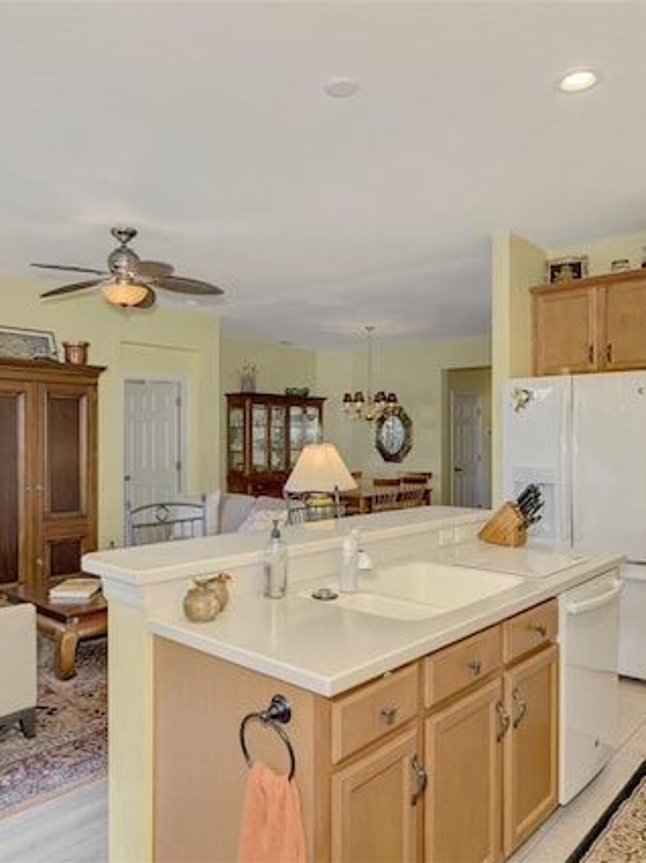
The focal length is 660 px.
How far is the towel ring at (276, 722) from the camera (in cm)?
145.5
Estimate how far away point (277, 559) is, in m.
2.027
